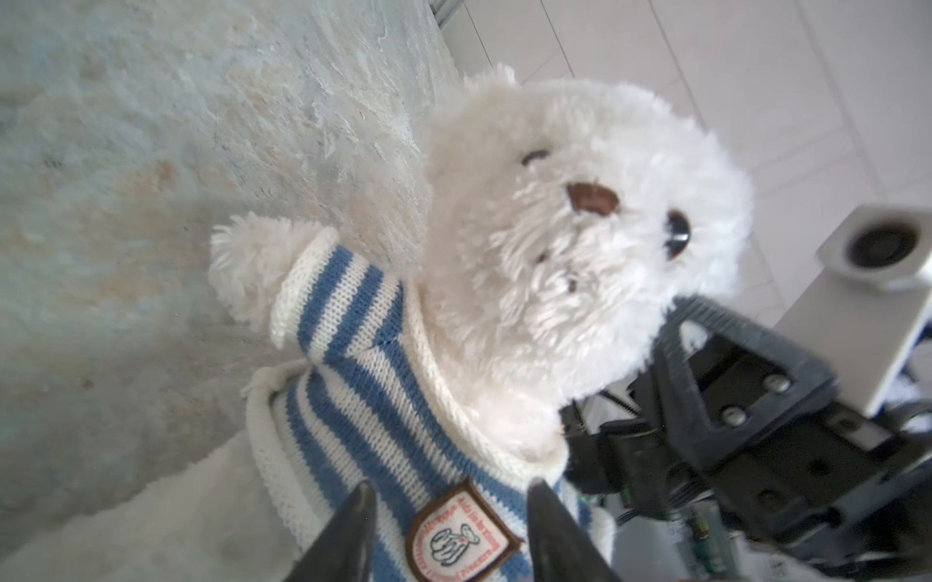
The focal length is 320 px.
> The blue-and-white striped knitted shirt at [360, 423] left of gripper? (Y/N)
Y.
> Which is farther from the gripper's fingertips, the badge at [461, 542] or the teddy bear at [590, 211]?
The teddy bear.
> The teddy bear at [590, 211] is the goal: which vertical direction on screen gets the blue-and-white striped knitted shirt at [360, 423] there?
Up.
